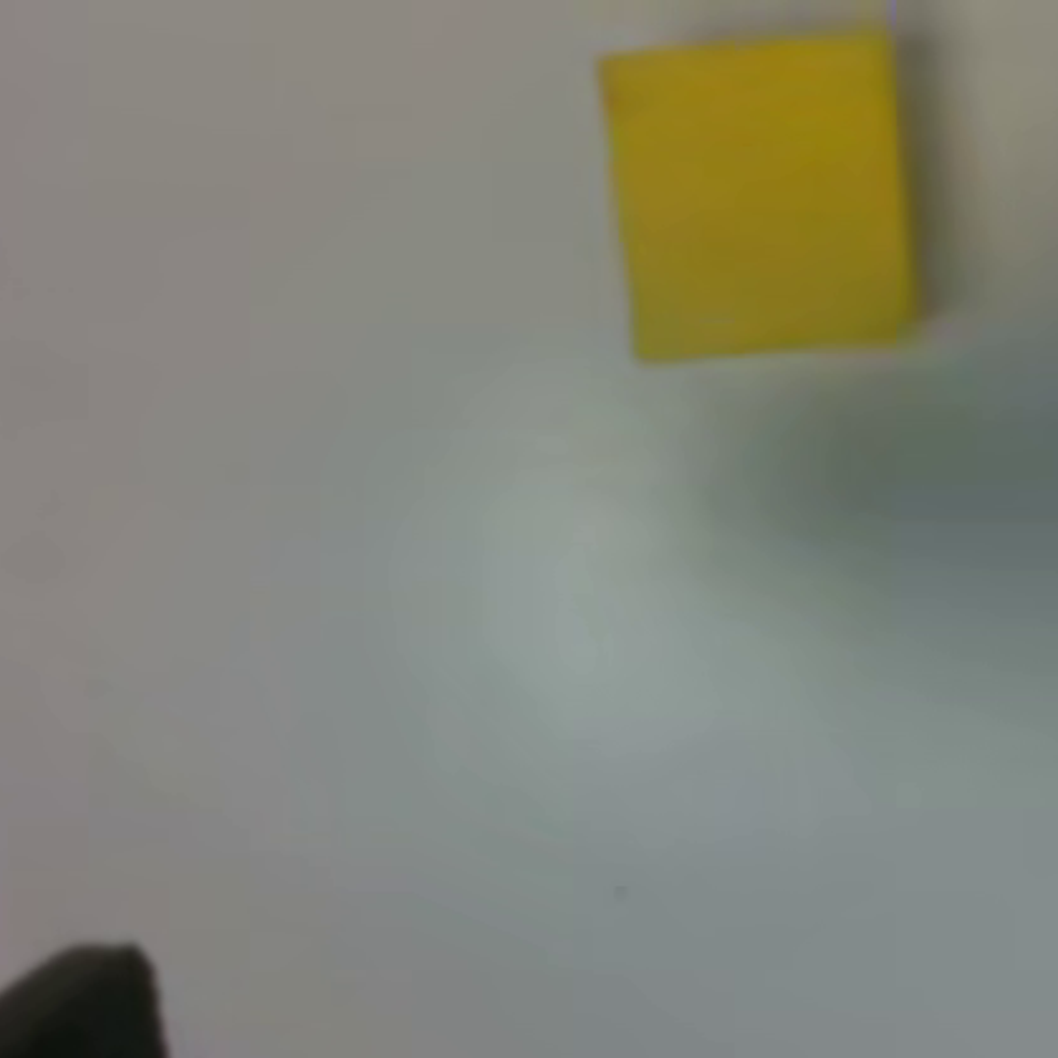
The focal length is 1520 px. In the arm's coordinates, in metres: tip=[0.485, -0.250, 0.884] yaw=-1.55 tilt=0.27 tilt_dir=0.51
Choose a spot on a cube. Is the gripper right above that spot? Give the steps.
Cube: at (756, 190)
Where the gripper would land: (862, 674)
Offset right in the image ≈ -0.014 m
Offset up in the image ≈ 0.075 m
Image right, in the arm's axes = (cos(yaw), sin(yaw)) = (cos(-1.55), sin(-1.55)) = (0.021, -1.000)
Image up, in the arm's axes = (-sin(yaw), cos(yaw)) = (1.000, 0.021)
Move = offset right × image right + offset up × image up = -0.014 × (0.021, -1.000) + 0.075 × (1.000, 0.021) = (0.075, 0.016) m
New position = tip + move = (0.485, -0.250) + (0.075, 0.016) = (0.560, -0.234) m
Length of the move = √(0.075² + 0.016²) = 0.077 m
Lined up (within 0.02 m)? 0.077 ≥ 0.02, so no
